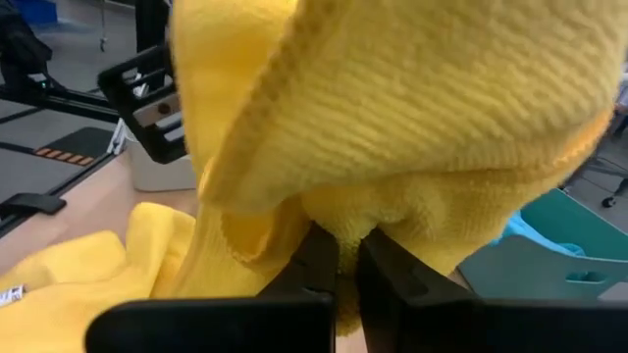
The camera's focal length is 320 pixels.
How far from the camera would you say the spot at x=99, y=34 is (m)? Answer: About 3.739 m from the camera.
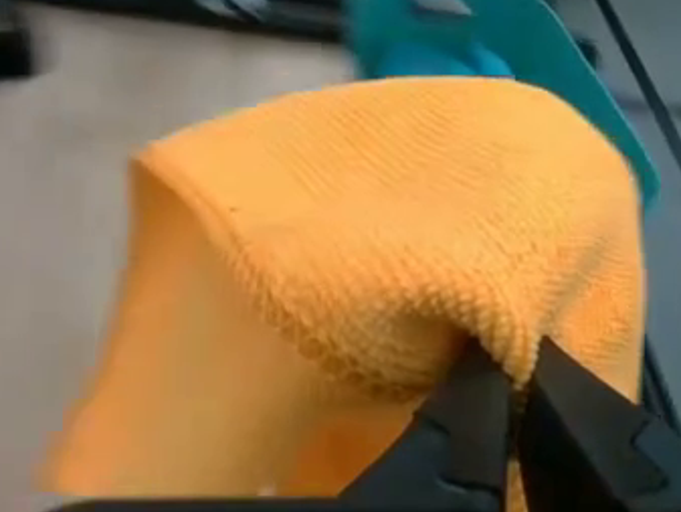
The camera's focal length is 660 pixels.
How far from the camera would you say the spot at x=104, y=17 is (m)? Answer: About 0.606 m from the camera.
